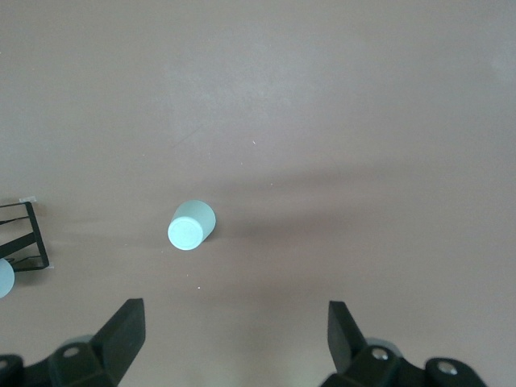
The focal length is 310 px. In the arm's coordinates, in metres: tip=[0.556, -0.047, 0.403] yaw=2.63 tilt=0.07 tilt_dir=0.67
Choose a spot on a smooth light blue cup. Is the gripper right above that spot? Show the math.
Smooth light blue cup: pixel (192, 223)
Where the gripper would land: (257, 188)
Error right in the picture: about -0.102 m
Error up in the picture: about -0.043 m
Picture right, in the arm's axes = (cos(yaw), sin(yaw)) = (cos(2.63), sin(2.63)) = (-0.872, 0.490)
Picture up, in the arm's axes = (-sin(yaw), cos(yaw)) = (-0.490, -0.872)
Move = error right * picture right + error up * picture up = -0.102 * (-0.872, 0.490) + (-0.043) * (-0.490, -0.872) = (0.110, -0.012) m
New position = tip + move = (0.556, -0.047) + (0.110, -0.012) = (0.666, -0.059) m
Length of the move = sqrt(0.110^2 + (-0.012)^2) = 0.111 m
Lined up (within 0.02 m)? 0.111 >= 0.02, so no
